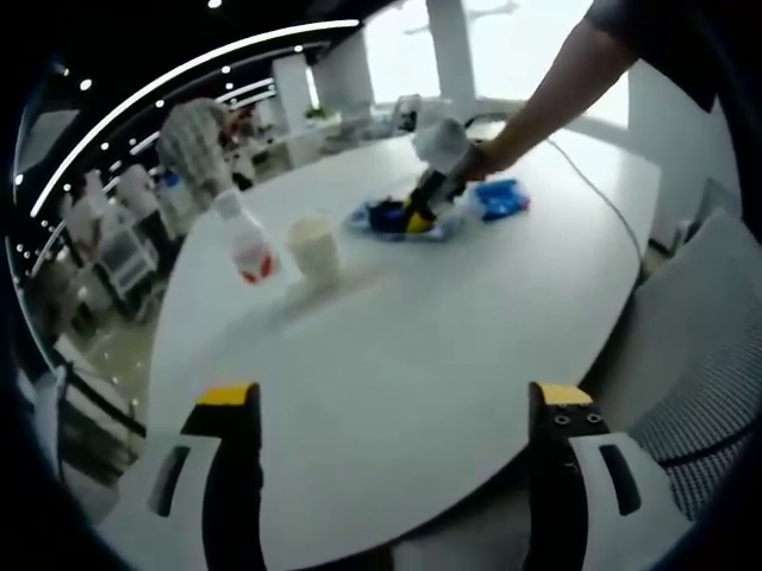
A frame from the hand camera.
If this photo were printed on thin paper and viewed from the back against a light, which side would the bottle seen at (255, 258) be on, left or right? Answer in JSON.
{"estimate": "right"}
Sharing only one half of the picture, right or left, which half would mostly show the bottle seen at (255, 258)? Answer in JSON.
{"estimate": "left"}
